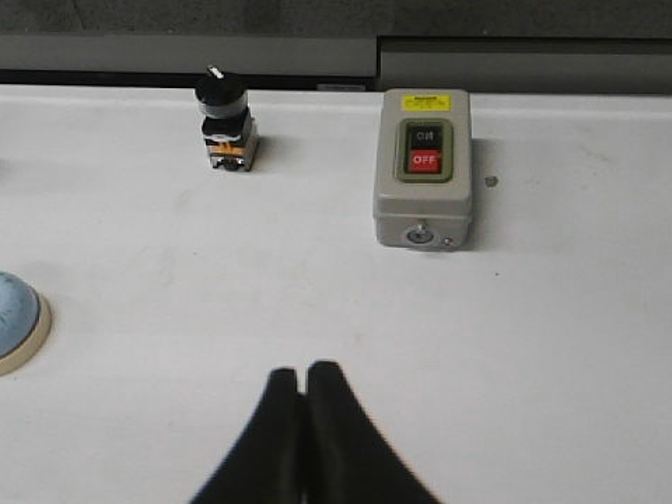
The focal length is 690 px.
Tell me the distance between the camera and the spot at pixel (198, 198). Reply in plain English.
It's roughly 48.2 cm from the lens.

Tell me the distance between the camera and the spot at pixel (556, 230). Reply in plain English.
It's roughly 44.9 cm from the lens.

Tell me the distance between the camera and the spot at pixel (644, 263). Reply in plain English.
It's roughly 43.1 cm from the lens.

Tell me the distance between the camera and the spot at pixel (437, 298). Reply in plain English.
It's roughly 42.2 cm from the lens.

